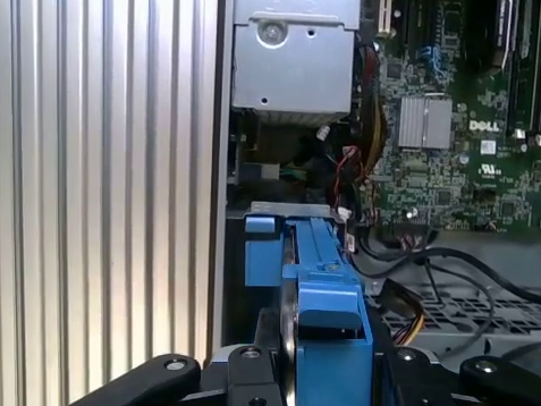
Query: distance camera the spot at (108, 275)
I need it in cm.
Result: About 42.0 cm.
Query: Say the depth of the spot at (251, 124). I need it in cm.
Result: About 27.8 cm.
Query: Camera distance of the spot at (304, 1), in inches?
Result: About 9.1 in.
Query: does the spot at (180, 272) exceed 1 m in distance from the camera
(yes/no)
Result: No.
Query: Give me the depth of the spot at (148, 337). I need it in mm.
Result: About 426 mm.
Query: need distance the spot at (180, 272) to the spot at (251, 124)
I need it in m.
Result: About 0.195 m.
